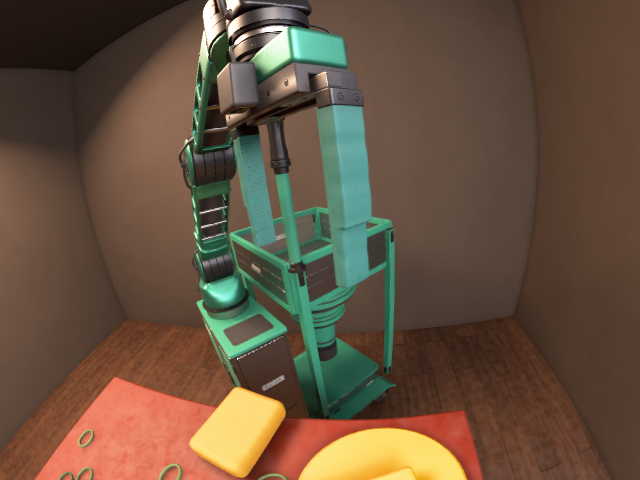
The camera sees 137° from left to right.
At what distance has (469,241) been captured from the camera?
152.8 centimetres

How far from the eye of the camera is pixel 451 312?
1.719m

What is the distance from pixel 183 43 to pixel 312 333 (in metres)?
1.893

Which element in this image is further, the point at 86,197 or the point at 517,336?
the point at 86,197

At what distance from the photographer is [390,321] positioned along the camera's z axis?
3.515 feet

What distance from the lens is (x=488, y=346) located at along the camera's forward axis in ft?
4.793

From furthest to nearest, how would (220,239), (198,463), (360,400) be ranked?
(360,400) > (220,239) > (198,463)

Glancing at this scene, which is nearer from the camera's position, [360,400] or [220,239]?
[220,239]

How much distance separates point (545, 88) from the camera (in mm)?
999

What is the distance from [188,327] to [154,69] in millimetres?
2093

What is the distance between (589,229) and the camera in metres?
0.863

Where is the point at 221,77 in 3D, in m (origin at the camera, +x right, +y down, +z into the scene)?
(-0.075, -0.123, 0.167)

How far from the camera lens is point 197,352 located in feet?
5.765

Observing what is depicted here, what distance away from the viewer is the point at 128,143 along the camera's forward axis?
156.0 cm

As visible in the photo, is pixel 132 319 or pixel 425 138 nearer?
pixel 425 138

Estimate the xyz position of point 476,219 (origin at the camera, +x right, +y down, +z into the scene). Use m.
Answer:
(0.981, -0.129, 1.474)

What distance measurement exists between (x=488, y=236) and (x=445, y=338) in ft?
2.485

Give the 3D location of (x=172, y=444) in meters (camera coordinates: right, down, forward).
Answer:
(-0.334, 0.464, 0.414)

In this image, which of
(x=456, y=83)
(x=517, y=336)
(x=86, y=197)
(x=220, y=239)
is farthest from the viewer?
(x=86, y=197)

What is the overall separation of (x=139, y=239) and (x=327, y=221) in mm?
1612

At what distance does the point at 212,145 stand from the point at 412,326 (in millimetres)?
1802

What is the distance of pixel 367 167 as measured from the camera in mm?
162

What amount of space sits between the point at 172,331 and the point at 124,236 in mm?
925
